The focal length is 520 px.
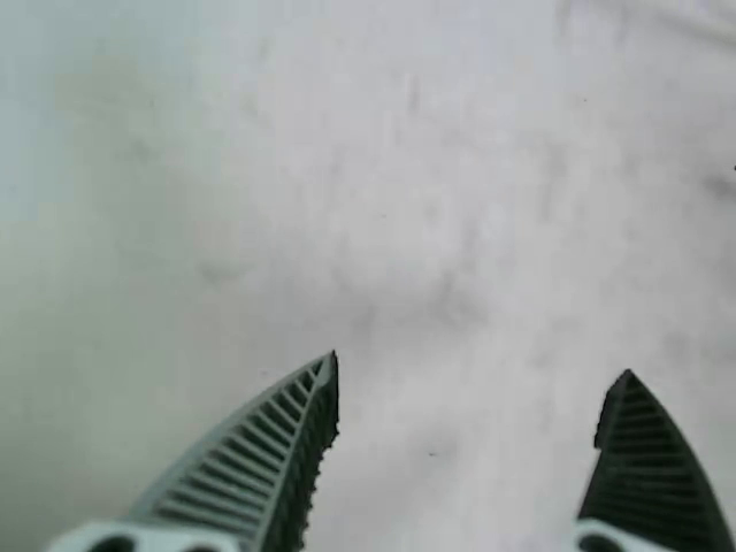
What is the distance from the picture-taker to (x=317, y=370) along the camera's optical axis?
0.111 meters

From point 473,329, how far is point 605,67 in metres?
0.092

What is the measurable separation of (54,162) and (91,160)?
13 millimetres

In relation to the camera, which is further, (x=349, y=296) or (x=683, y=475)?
(x=349, y=296)

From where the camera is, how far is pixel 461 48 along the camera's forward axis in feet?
0.551

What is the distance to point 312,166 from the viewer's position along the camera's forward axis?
169 millimetres

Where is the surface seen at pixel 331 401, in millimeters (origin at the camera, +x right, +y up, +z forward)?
(-8, -26, 110)

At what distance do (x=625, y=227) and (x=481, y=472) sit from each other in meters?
0.086

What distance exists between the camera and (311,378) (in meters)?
0.111

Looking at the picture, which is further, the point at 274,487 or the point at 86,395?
the point at 86,395

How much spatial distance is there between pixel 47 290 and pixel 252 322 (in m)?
0.071

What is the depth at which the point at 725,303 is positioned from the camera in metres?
0.154

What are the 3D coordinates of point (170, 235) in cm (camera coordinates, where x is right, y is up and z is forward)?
(-6.5, 1.4, 17.2)

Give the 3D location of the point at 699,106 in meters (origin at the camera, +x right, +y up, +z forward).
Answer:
(0.102, 0.052, 0.160)

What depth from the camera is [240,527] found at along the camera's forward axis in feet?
0.251

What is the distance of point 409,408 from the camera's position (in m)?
0.160

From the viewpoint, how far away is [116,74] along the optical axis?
0.584 ft

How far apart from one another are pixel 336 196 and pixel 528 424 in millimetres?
92

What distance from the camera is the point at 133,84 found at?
17.7cm

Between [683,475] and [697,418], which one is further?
[697,418]

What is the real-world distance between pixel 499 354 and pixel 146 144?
0.134 metres
